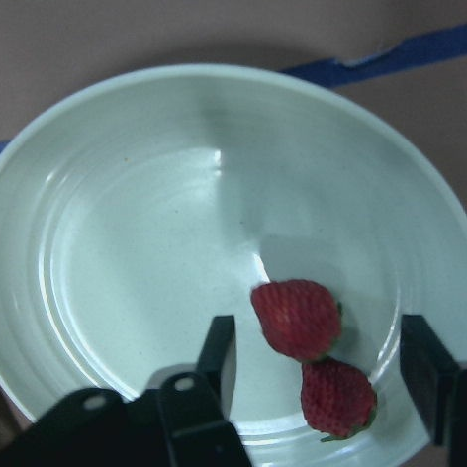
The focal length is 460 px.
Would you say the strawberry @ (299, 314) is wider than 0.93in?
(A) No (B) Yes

B

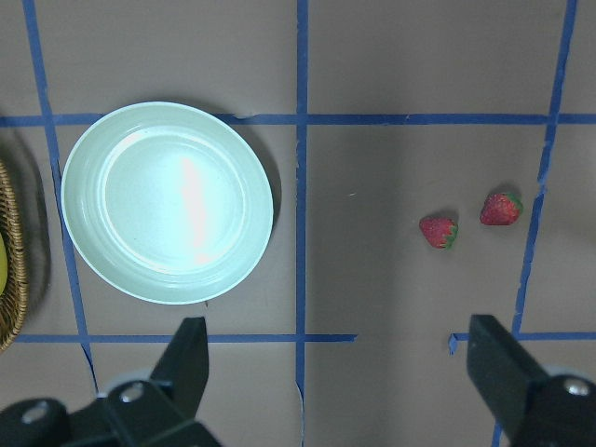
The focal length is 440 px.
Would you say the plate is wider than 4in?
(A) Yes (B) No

A

